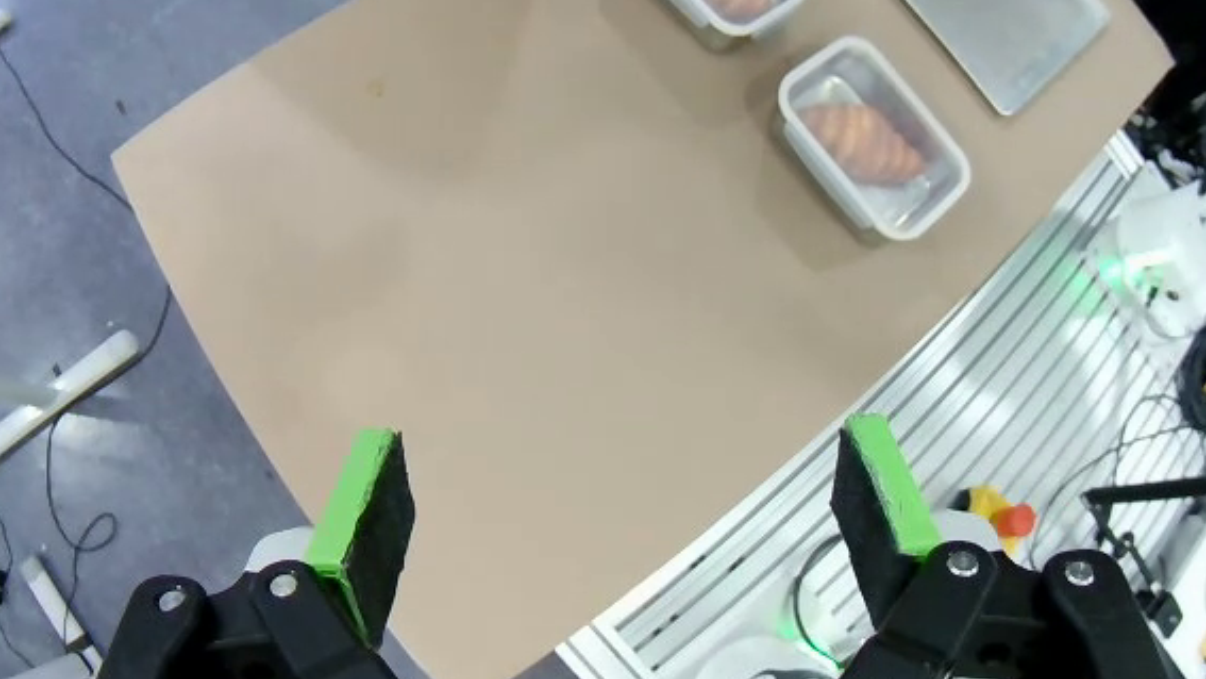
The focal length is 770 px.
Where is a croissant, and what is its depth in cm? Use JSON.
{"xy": [871, 152], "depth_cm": 73.6}
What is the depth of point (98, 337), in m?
1.374
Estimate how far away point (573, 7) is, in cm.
74.5
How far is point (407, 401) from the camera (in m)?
0.613
